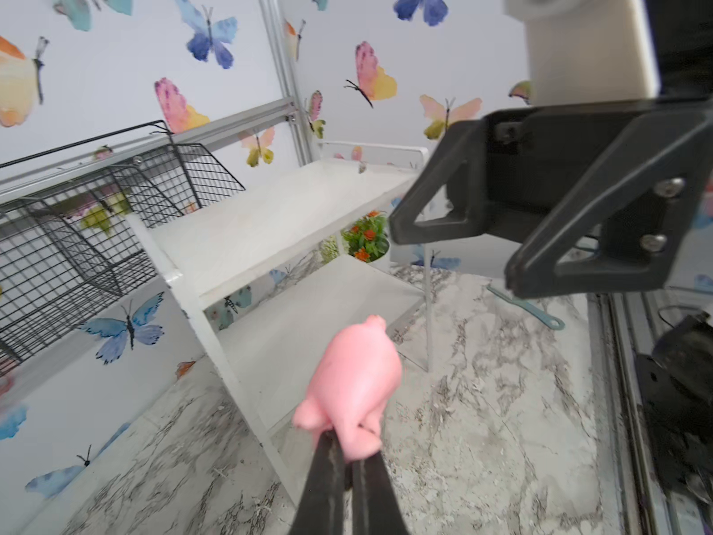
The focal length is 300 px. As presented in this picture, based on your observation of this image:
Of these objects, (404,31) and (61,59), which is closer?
(61,59)

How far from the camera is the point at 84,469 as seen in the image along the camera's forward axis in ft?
1.556

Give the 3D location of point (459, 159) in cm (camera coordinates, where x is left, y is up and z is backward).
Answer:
(-4.9, 4.8, -14.7)

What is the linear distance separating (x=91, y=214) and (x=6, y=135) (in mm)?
118

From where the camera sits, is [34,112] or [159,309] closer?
[34,112]

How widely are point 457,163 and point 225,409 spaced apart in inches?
21.91

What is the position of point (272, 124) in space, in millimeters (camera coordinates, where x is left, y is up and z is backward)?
(206, 326, -725)

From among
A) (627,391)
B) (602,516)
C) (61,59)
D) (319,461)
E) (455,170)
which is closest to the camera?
(319,461)

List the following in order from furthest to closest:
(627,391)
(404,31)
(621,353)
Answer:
(404,31) → (621,353) → (627,391)

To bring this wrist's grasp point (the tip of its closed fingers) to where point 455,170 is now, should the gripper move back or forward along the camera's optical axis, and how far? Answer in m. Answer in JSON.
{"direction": "forward", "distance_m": 0.053}

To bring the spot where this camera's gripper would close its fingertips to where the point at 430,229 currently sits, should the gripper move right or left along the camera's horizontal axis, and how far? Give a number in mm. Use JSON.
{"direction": "right", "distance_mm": 41}

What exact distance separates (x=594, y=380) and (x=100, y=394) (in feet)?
2.687

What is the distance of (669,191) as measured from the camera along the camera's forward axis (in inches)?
3.71

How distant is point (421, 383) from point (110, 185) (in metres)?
0.588

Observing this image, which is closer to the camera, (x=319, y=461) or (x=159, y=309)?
(x=319, y=461)

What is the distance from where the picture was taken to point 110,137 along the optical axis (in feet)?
1.458

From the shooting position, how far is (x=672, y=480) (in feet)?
1.221

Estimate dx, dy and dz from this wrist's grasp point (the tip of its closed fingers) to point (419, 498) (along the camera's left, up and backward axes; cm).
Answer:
(-8.6, -23.0, -29.7)

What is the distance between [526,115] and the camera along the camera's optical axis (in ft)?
0.452

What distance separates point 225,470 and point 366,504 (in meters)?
0.497

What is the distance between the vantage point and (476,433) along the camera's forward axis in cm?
45.0

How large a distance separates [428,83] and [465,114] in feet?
0.310

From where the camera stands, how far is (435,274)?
0.767 m

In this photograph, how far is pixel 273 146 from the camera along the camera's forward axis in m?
0.739

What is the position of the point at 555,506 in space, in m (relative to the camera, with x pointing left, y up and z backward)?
(-0.241, -0.271, -0.371)

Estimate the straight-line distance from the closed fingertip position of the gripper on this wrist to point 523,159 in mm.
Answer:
138

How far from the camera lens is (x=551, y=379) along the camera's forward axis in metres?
0.504
